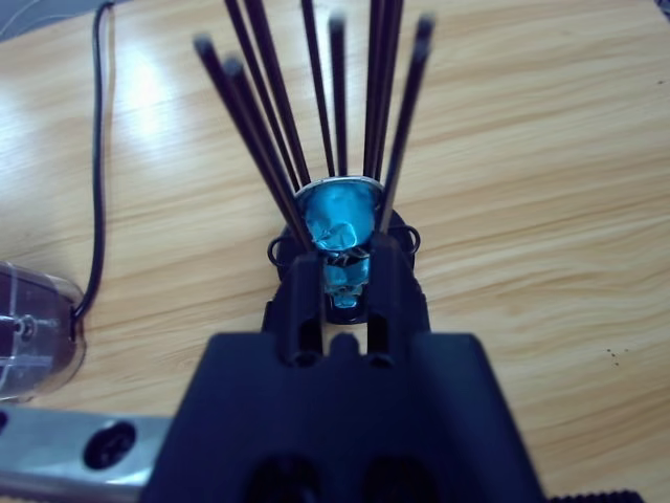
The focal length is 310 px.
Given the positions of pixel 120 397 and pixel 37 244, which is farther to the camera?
pixel 37 244

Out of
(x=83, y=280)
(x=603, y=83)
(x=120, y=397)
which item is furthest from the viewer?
(x=603, y=83)

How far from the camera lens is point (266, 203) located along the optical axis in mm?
272

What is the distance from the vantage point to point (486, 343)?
0.771ft

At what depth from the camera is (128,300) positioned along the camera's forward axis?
0.255 m

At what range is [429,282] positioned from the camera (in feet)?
0.815

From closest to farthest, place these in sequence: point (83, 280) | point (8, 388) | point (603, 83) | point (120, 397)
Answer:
point (8, 388), point (120, 397), point (83, 280), point (603, 83)

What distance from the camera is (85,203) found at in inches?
10.98

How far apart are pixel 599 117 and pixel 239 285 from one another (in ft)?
1.167

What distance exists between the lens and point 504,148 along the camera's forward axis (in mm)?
275

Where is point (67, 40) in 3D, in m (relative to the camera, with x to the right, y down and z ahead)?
(-0.311, -0.254, 0.334)

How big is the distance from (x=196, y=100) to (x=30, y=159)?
17.2 cm

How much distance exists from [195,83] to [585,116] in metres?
0.374

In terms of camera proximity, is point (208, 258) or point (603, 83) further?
point (603, 83)

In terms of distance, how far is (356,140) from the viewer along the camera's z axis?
0.934ft

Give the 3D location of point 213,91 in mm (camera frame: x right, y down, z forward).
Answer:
(-128, -170, 304)

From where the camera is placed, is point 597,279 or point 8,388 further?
point 597,279

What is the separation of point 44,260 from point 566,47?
53.0 centimetres

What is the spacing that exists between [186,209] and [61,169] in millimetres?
137

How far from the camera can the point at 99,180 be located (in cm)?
28.2

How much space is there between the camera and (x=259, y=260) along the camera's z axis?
25.9cm

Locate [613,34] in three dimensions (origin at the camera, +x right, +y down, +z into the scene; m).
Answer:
(0.280, -0.239, 0.306)

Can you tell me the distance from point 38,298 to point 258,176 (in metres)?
0.185
